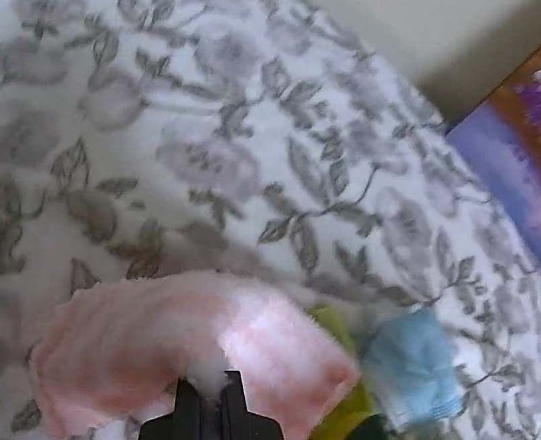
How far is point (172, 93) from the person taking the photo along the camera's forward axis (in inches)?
11.42

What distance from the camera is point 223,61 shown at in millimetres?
328

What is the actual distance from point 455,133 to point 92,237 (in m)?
0.386

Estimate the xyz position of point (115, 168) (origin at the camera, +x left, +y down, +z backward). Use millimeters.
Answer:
(95, -34, -242)

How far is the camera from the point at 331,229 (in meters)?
0.295

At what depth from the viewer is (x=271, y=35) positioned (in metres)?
0.375

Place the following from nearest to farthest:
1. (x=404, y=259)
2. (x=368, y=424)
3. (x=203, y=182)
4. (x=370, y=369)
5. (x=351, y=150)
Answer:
(x=368, y=424) < (x=370, y=369) < (x=203, y=182) < (x=404, y=259) < (x=351, y=150)

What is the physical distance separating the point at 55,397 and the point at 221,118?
226 millimetres

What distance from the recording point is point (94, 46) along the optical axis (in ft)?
0.924

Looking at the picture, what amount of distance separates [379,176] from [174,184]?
179 millimetres

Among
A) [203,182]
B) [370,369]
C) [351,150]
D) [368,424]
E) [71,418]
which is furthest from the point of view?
[351,150]

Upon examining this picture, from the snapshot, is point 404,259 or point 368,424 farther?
point 404,259

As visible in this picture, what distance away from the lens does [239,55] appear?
0.340m

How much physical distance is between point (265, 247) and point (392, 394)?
0.126 metres

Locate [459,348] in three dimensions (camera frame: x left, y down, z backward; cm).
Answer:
(-15.3, 9.5, -29.0)

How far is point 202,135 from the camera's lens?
283 mm

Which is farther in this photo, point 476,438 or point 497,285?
point 497,285

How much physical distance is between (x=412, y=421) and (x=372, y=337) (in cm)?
6.6

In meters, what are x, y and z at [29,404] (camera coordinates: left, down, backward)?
(0.118, 0.090, -0.163)

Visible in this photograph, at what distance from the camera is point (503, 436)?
0.958ft

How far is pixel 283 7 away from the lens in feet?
1.348

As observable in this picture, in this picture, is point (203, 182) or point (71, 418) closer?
point (71, 418)

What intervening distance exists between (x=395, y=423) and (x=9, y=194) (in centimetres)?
28.6
